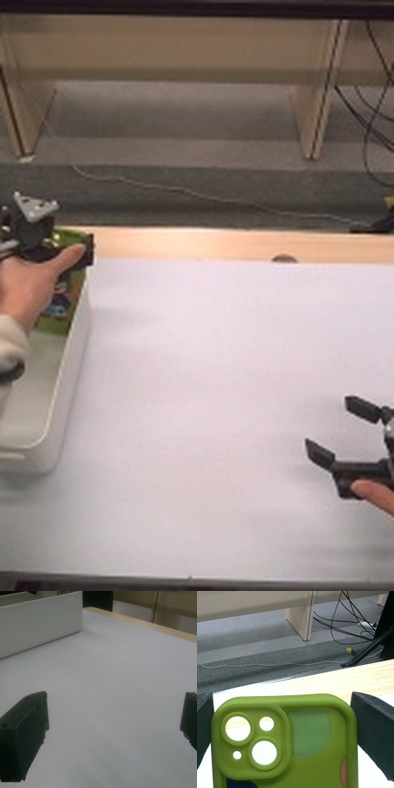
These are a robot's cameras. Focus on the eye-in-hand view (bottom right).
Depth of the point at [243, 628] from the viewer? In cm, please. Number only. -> 191.2
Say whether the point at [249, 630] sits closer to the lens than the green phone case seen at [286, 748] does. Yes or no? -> No
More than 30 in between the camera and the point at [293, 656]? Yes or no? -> Yes
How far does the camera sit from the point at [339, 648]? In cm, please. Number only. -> 166.3
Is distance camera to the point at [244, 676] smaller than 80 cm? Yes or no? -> No
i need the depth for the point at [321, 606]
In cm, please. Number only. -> 227.8
